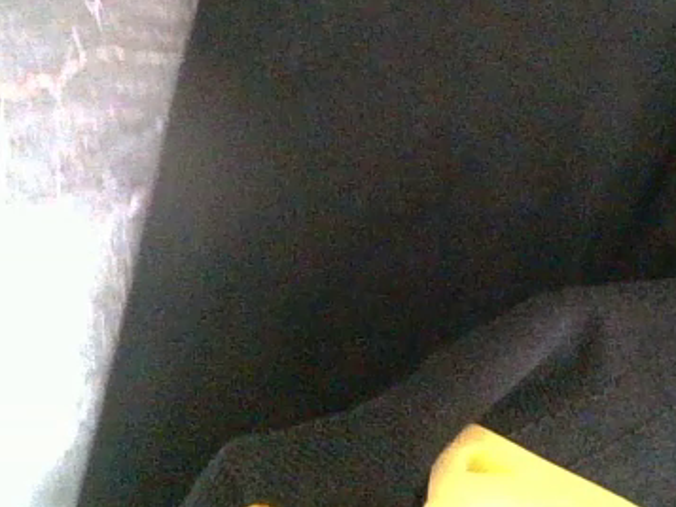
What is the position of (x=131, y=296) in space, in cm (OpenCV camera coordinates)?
(-3.7, 0.7, 14.0)

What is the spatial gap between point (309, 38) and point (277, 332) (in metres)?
0.058

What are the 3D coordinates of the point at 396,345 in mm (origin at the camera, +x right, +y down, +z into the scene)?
(13, 20, 162)

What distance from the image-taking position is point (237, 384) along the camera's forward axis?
0.155 metres

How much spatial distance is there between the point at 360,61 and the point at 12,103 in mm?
57

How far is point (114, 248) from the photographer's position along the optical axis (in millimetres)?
135

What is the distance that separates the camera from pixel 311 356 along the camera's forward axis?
15.7 centimetres

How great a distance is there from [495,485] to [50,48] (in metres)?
0.090

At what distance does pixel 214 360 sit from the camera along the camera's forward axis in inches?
5.95

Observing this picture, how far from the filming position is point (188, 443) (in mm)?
157

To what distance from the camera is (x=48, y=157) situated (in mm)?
124

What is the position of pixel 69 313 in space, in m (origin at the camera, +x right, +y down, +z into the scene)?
(-0.047, 0.010, 0.138)

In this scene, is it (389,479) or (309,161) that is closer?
(389,479)

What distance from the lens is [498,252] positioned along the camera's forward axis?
0.161 metres

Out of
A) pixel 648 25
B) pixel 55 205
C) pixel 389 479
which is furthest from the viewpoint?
pixel 648 25

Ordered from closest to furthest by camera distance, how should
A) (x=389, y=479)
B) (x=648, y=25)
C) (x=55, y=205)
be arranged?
1. (x=389, y=479)
2. (x=55, y=205)
3. (x=648, y=25)

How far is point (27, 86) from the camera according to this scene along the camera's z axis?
117mm

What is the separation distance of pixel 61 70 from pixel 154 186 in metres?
0.025

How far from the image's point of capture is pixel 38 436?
0.485 ft

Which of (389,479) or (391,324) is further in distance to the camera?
(391,324)

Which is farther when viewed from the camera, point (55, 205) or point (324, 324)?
point (324, 324)

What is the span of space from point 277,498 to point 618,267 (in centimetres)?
11.8

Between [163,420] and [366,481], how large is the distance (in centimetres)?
8.2
